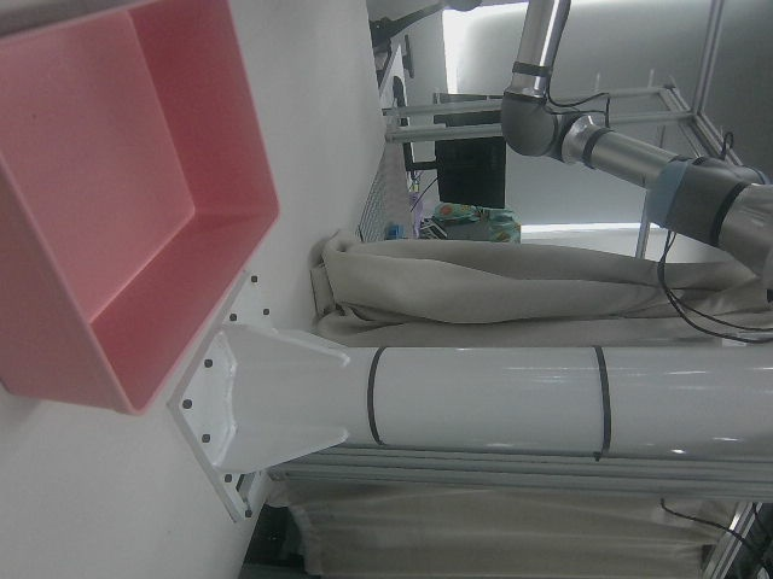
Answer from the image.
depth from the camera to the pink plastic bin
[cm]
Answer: ~53.8 cm
